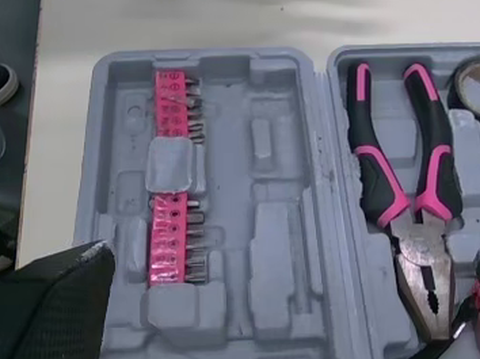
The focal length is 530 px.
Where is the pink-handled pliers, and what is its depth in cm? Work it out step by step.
Pixel: (415, 226)
Endpoints: (362, 207), (459, 192)
Apparent span = √((459 - 362)² + (207 - 192)²) = 98 px
Physical span ≈ 5.0 cm
Distance from the camera = focal length × physical span / apparent span = 530 × 5.0 / 98 = 27.0 cm
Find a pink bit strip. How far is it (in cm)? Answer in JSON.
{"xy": [400, 201], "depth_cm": 25.1}
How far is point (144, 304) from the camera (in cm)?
23.0
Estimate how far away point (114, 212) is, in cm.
25.0
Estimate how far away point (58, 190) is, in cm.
26.4
